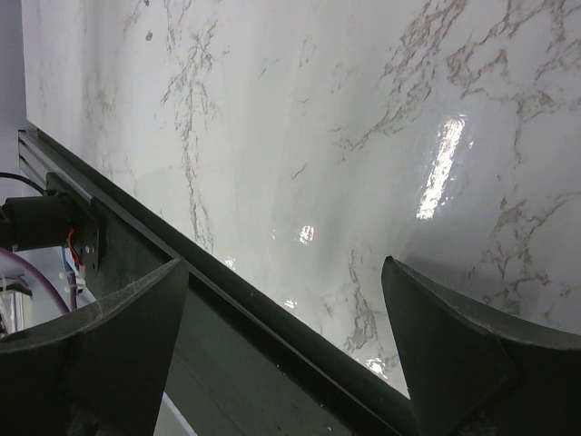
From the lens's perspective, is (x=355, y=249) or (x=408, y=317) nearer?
(x=408, y=317)

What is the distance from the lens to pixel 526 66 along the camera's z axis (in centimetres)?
11.5

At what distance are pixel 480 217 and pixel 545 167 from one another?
0.026 metres

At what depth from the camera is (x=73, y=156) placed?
1.496ft

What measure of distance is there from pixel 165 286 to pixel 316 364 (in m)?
0.118

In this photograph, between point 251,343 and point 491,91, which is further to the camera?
point 251,343

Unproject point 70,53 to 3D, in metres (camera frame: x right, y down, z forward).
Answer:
(-0.254, -0.192, 0.408)

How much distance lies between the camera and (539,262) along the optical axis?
11.8 centimetres

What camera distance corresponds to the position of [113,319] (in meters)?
0.087

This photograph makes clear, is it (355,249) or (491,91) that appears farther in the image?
(355,249)

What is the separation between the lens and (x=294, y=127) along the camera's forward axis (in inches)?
7.32

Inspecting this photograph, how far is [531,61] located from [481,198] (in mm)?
47

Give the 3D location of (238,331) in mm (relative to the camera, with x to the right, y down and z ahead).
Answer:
(-34, 76, 237)

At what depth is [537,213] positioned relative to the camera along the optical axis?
11.7 cm

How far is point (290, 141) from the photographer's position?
188 millimetres

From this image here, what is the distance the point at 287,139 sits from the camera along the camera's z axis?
0.190m

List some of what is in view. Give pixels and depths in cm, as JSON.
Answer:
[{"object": "black rail", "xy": [253, 318], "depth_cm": 24.0}]

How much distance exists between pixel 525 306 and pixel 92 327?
13.4 cm
